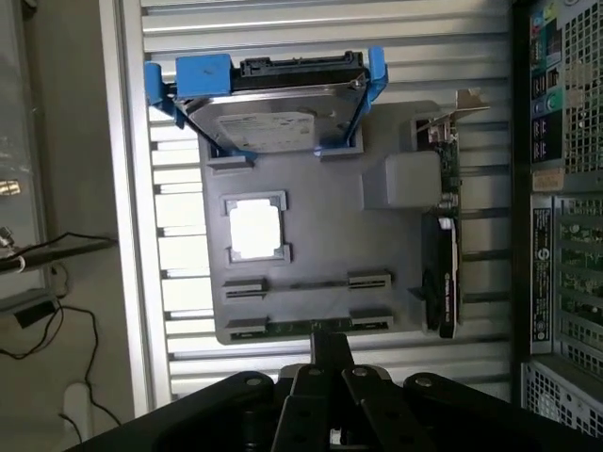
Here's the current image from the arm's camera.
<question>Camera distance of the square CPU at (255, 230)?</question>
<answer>12.7 inches</answer>
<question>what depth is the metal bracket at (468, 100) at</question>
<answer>8.3 inches</answer>
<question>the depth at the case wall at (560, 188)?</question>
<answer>11.1 inches</answer>
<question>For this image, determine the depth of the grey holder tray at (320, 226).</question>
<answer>13.1 inches</answer>
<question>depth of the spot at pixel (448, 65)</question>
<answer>13.1 inches</answer>
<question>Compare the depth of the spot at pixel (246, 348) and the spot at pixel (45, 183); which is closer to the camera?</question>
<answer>the spot at pixel (246, 348)</answer>
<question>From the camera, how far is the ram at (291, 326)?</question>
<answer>13.1 inches</answer>
